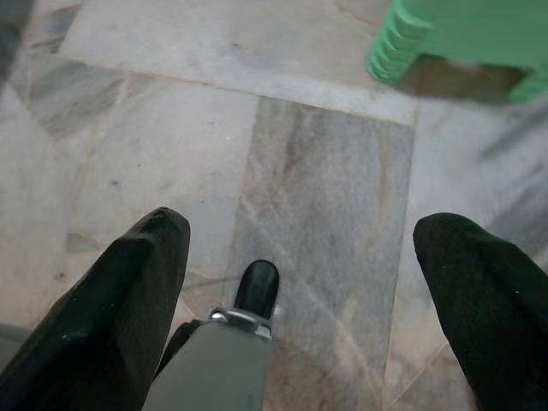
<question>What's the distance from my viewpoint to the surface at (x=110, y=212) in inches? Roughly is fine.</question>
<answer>Roughly 27 inches from the viewpoint.</answer>
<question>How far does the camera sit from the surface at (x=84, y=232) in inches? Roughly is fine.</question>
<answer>Approximately 27 inches.</answer>
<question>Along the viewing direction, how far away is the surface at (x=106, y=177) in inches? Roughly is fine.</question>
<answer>It's roughly 28 inches from the lens.</answer>
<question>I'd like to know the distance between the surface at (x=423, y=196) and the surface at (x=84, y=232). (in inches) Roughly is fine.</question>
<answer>Straight line: 26 inches.</answer>
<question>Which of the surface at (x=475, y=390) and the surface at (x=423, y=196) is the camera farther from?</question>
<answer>Farther: the surface at (x=423, y=196)</answer>
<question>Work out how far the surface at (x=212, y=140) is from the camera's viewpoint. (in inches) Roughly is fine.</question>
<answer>28 inches.</answer>
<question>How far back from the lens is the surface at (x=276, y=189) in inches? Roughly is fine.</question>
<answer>The depth is 27 inches.</answer>
